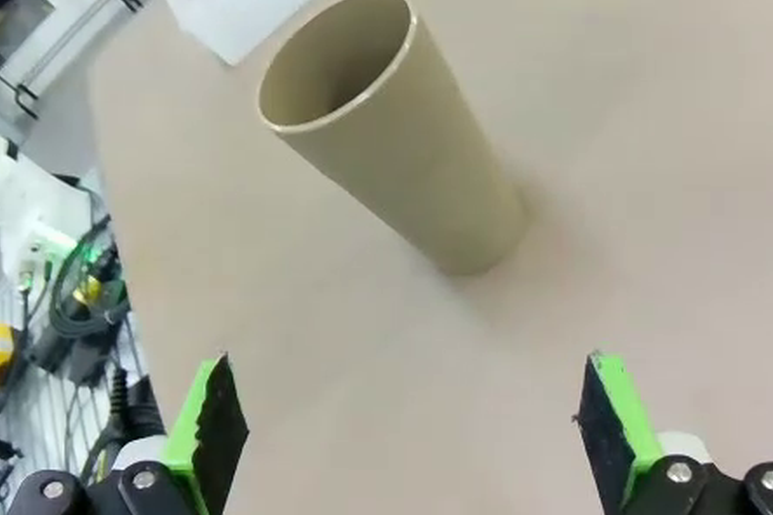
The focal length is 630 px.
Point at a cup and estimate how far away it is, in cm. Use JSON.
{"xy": [385, 127], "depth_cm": 25.9}
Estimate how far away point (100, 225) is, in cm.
85.8
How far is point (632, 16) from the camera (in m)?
0.42
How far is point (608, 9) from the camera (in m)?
0.43
